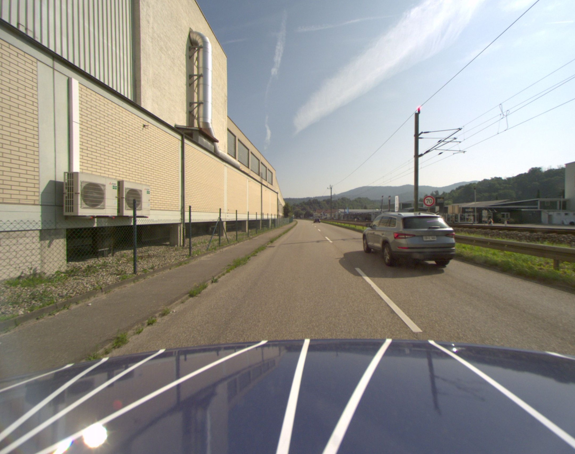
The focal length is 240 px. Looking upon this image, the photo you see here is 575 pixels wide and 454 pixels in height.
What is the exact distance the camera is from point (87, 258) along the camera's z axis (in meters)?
8.46

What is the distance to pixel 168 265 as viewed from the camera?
7.75 m

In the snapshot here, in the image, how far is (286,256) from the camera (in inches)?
421

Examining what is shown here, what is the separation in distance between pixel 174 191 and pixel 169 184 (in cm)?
41

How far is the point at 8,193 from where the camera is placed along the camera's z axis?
196 inches

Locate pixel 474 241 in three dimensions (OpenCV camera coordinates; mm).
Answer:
(3659, 277, 4425)

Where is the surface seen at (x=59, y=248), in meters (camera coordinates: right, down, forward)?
(-5.08, 0.48, 5.93)

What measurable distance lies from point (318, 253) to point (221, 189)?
23.4ft

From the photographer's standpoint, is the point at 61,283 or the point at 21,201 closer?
the point at 21,201

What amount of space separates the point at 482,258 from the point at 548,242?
26.8 ft

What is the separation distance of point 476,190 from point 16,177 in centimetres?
4577

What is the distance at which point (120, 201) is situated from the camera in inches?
271

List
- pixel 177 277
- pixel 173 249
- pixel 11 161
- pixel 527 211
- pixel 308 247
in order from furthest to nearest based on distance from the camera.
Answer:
pixel 527 211, pixel 308 247, pixel 173 249, pixel 177 277, pixel 11 161

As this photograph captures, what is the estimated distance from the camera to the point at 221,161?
14.9 m

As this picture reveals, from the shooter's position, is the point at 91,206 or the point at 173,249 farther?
the point at 173,249

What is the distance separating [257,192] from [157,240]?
41.8 ft

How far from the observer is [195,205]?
11895 millimetres

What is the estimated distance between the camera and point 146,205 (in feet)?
25.8

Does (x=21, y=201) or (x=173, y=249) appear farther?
(x=173, y=249)

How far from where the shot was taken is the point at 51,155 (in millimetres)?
5686

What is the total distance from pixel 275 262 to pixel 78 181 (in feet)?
19.9

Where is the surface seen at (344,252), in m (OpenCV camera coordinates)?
(2.89, 1.24, 11.81)

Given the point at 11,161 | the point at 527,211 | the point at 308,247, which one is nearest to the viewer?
the point at 11,161
